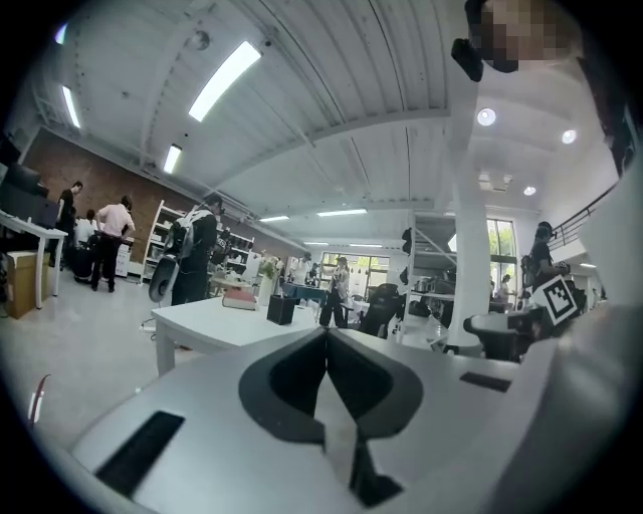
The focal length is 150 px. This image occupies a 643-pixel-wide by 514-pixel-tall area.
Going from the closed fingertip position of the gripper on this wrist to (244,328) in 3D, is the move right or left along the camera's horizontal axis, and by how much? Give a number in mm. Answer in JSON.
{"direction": "left", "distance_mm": 296}

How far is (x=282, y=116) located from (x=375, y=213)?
2.987m

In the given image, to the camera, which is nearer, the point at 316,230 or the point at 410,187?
the point at 410,187

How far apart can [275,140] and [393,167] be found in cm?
191.4

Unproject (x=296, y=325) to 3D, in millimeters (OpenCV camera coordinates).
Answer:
(-121, 323, 654)

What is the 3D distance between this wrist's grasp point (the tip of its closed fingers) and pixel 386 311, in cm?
173.7

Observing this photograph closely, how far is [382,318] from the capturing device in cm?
158.0

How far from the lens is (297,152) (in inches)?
77.03

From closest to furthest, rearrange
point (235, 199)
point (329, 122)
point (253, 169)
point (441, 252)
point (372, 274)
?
point (441, 252), point (329, 122), point (253, 169), point (235, 199), point (372, 274)

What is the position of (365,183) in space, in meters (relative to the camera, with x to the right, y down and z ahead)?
(0.808, -1.404, 2.709)

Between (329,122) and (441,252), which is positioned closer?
(441,252)

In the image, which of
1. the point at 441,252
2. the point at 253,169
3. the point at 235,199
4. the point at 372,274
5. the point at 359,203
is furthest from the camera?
the point at 372,274

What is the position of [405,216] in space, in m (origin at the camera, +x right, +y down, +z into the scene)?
(2.107, -1.015, 3.556)

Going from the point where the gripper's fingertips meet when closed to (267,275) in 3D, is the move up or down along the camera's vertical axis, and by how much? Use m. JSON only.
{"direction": "down", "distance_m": 0.074}

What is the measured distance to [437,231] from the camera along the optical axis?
171.8cm

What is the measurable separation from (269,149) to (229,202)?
2.680 meters

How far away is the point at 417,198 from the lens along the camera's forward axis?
109.02 inches

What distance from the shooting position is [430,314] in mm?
2345

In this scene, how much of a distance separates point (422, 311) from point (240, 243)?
5.012 m

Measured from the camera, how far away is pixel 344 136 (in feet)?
5.159

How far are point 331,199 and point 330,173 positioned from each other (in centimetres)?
93.0

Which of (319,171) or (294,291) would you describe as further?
(294,291)

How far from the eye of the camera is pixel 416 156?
1.788 m

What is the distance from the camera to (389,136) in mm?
1603

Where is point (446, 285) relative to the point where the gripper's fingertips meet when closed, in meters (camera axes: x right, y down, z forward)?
(1.235, 0.249, 1.159)

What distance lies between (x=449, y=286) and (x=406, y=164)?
6.276 feet

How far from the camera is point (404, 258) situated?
15.027 ft
